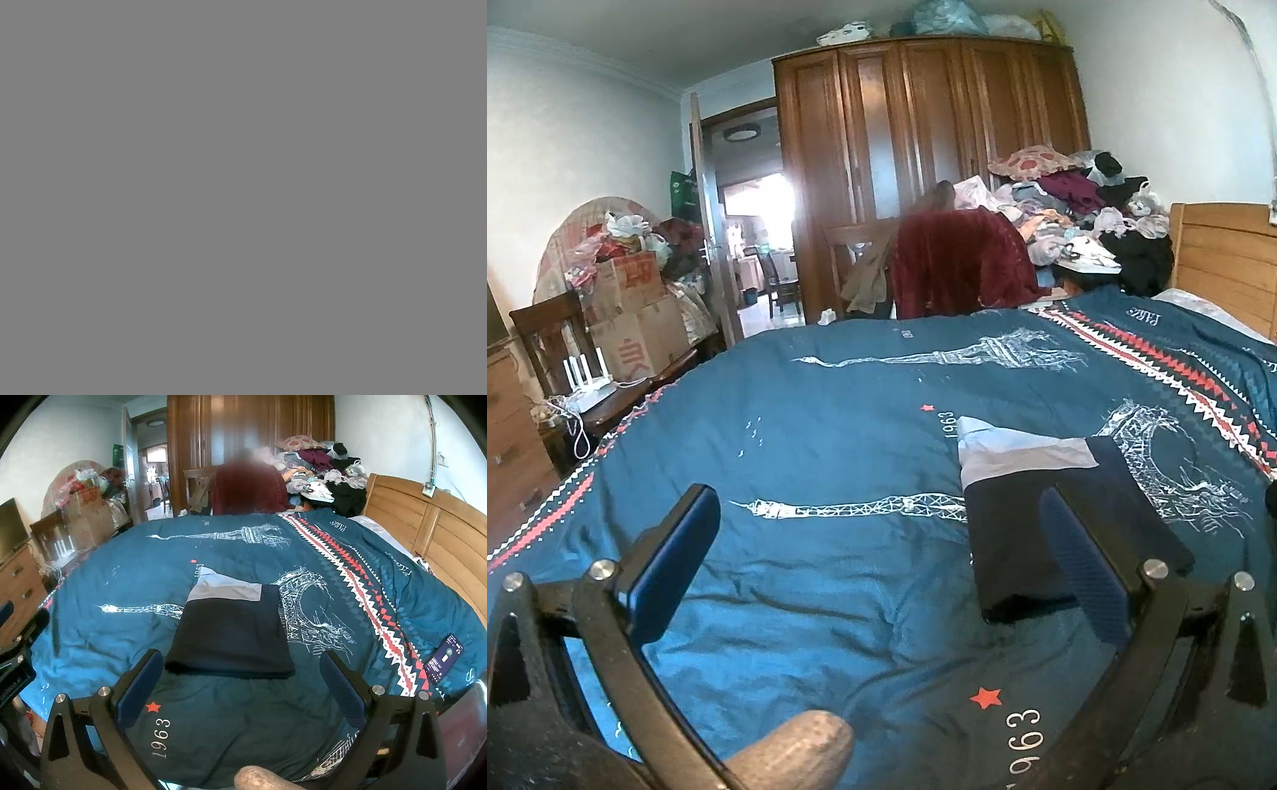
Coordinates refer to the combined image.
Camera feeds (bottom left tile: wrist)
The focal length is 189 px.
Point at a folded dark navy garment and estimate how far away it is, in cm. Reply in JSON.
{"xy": [231, 634], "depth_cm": 43.1}
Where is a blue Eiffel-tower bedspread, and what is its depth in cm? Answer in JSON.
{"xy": [212, 553], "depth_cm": 77.9}
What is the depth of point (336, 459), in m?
1.258
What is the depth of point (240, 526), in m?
1.043
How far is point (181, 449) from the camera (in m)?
1.573
